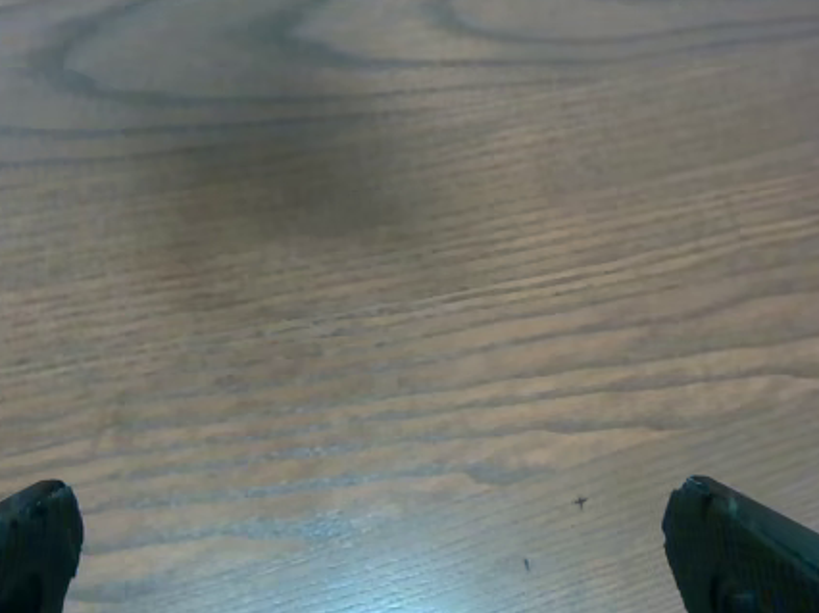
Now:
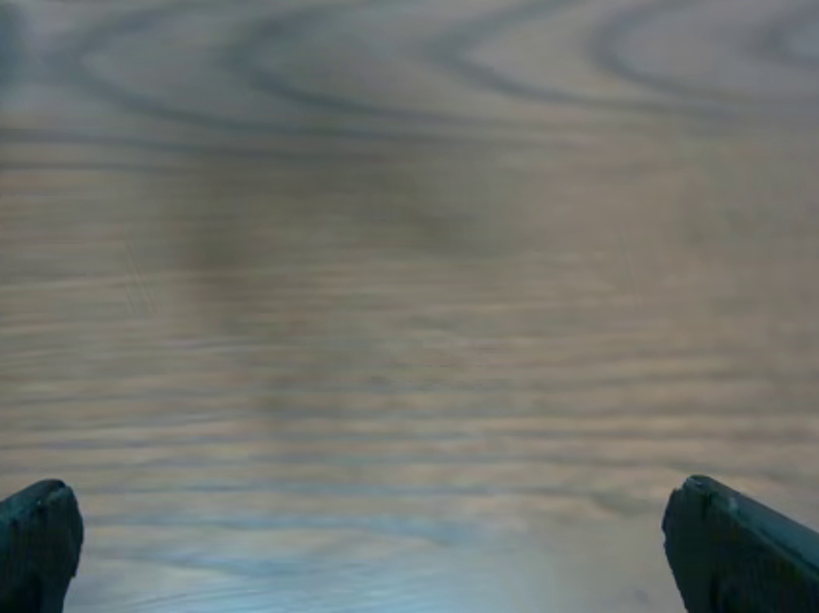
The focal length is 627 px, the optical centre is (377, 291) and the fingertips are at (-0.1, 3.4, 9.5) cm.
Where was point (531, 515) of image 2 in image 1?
[405, 499]
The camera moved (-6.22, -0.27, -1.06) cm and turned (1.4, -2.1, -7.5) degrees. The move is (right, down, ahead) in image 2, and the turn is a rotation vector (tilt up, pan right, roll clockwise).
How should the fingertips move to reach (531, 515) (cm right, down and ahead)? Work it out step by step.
In image 1: (405, 499)
Lens distortion: small
Without the rotation = (405, 499) rotated by (-1.4, 2.1, 7.5) degrees = (400, 520)
Parallax in x = 400 - 531 = -131 px
Pixels from centre = 400 - 377 = 23 px
Depth = (focal length * move right - pixels from centre * move ahead) / parallax = (627 * (-6.22) - 23 * (-1.06)) / (-131) = (-3899.94 - (-24.38)) / (-131) = -3875.56 / (-131) = 29.6 cm
Right of the camera = (x - centre x) * depth / focal length = (531 - 377) * 29.6 / 627 = 7.3 cm
Down from the camera = (y - centre y) * depth / focal length = (515 - 291) * 29.6 / 627 = 10.6 cm
From the fingertips = (right, down, depth) - fingertips = (7.3, 10.6, 29.6) - (-0.1, 3.4, 9.5) = (7.4, 7.2, 20.1) cm
Between the fingers? no
